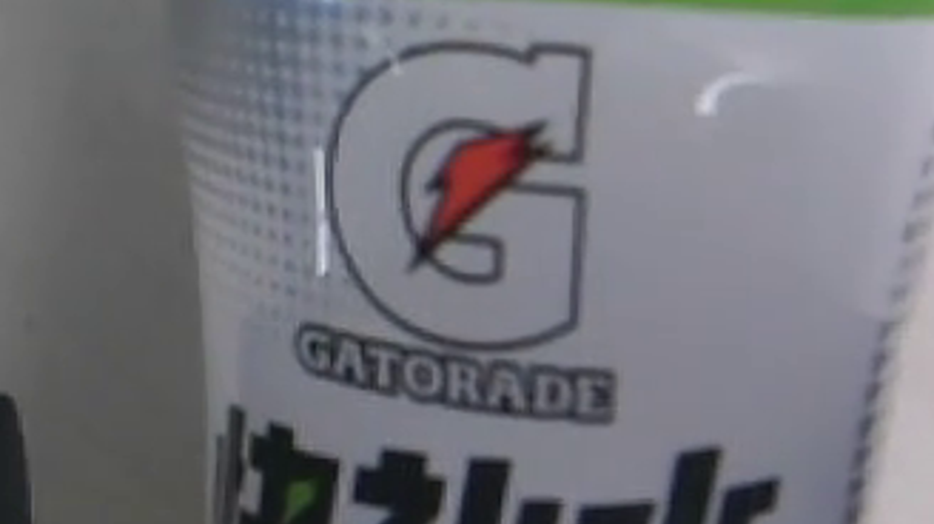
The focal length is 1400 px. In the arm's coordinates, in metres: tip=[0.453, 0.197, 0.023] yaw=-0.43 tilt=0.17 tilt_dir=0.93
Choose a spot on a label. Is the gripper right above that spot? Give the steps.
Label: pixel (559, 246)
Going straight down, the gripper lands at: (508, 479)
Error right in the picture ≈ 0.002 m
Error up in the picture ≈ 0.026 m
Picture right, in the arm's axes = (cos(yaw), sin(yaw)) = (cos(-0.43), sin(-0.43)) = (0.909, -0.417)
Picture up, in the arm's axes = (-sin(yaw), cos(yaw)) = (0.417, 0.909)
Move = error right * picture right + error up * picture up = 0.002 * (0.909, -0.417) + 0.026 * (0.417, 0.909) = (0.013, 0.023) m
Goal = tip + move = (0.453, 0.197) + (0.013, 0.023) = (0.466, 0.220) m
Length of the move = sqrt(0.013^2 + 0.023^2) = 0.026 m
Lined up (within 0.02 m)? 0.026 >= 0.02, so no
